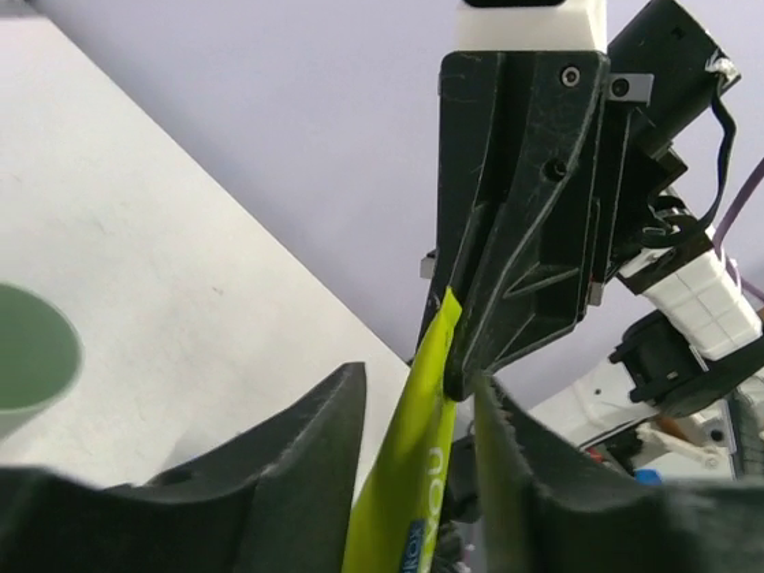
From the end effector fingertips to the tube near (402, 528) it is 40 mm.
